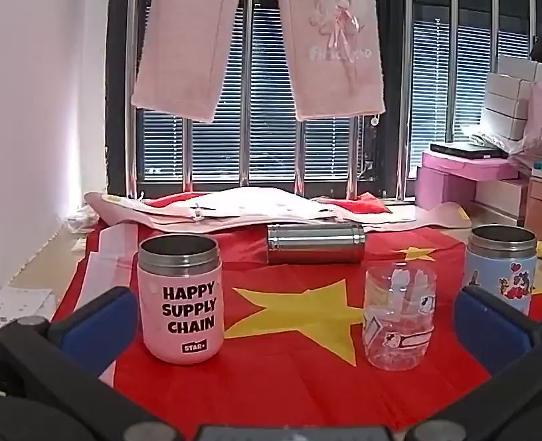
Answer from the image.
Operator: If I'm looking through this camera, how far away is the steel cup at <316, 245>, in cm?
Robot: 75.6 cm
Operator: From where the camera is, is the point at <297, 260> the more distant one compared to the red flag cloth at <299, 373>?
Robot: Yes
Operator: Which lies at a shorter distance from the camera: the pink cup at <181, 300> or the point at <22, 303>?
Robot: The pink cup at <181, 300>
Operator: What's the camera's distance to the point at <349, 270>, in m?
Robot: 0.741 m
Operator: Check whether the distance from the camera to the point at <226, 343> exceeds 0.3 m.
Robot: Yes
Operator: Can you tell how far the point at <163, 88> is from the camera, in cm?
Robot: 98.0 cm
